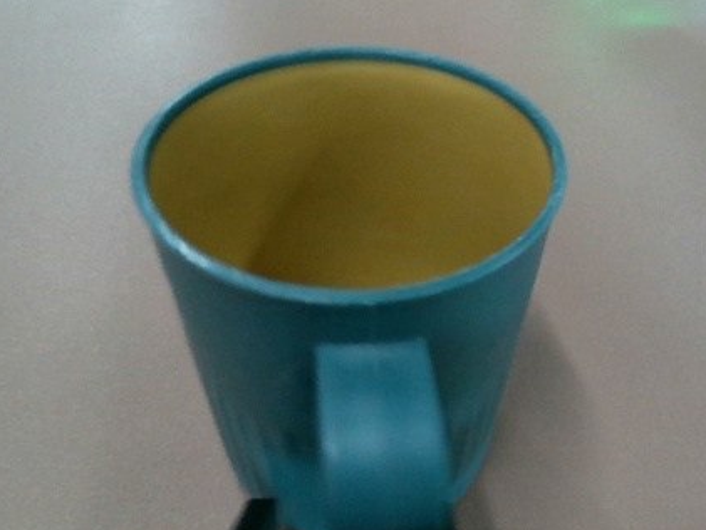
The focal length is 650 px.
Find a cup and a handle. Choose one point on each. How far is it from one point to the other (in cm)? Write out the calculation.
Cup: pixel (349, 205), depth ≈ 18.7 cm
Handle: pixel (383, 448), depth ≈ 10.6 cm
Gap in the image plane ≈ 5.1 cm
Depth gap = 18.7 - 10.6 = 8.1 cm
Straight-line distance = √(gap in the image plane² + depth gap²) = √(5.1² + 8.1²) = 9.6 cm
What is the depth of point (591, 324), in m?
0.22
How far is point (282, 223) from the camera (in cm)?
18.2
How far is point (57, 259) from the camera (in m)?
0.24
